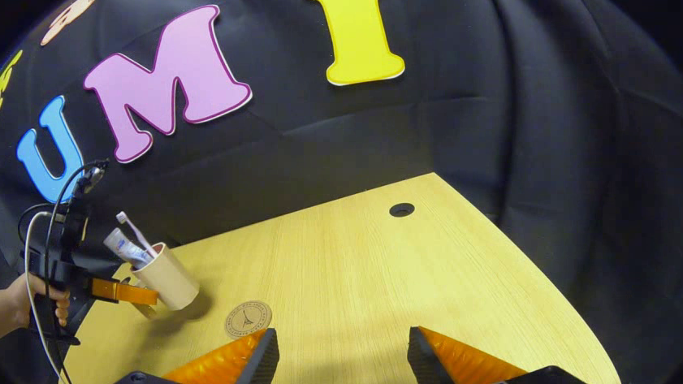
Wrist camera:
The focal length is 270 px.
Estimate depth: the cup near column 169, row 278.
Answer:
30.2 cm
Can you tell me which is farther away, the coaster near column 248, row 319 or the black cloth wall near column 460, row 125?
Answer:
the black cloth wall
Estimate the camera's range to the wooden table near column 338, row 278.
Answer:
39.6 cm
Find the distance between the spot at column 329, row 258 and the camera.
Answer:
45.4 cm
